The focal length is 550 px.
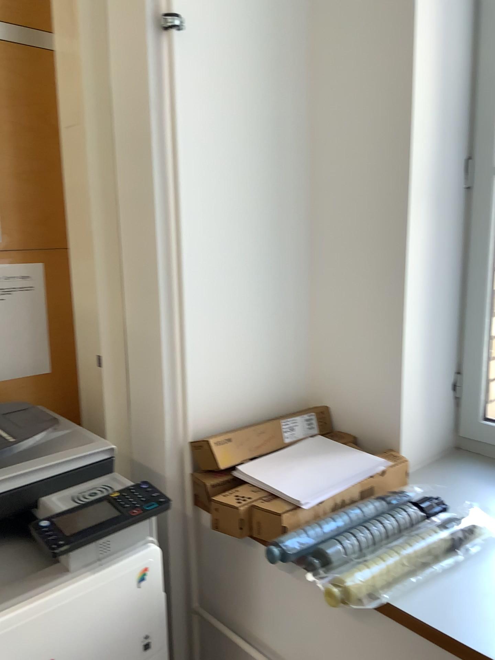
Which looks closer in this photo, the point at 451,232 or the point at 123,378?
the point at 123,378

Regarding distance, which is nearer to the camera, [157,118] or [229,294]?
[157,118]

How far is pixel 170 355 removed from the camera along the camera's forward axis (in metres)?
1.27

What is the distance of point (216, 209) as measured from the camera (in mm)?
1323

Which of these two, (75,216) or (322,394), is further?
(322,394)

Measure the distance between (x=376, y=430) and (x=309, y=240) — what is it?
56cm

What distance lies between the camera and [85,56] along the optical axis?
126 cm

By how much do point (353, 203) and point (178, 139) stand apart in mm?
509

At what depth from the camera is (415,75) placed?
1300 mm

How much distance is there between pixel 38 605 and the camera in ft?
2.86

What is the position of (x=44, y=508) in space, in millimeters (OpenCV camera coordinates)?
(-373, 341, 1012)

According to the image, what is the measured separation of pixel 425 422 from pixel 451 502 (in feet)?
0.91

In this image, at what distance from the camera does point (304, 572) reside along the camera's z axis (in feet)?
3.48

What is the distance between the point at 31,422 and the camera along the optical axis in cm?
113

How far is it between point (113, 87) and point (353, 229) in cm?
69

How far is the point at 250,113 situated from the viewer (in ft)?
4.46

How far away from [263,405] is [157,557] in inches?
23.0

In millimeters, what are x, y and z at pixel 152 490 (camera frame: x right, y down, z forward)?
(-178, 315, 1034)

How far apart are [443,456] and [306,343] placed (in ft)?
1.65

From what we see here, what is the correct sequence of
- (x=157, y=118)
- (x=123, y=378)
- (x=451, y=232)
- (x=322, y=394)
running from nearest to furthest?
(x=157, y=118)
(x=123, y=378)
(x=451, y=232)
(x=322, y=394)

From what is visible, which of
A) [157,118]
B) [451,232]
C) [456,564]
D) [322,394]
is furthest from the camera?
[322,394]

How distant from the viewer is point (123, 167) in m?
1.29

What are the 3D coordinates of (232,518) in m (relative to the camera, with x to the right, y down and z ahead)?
(-0.03, 0.42, 1.18)
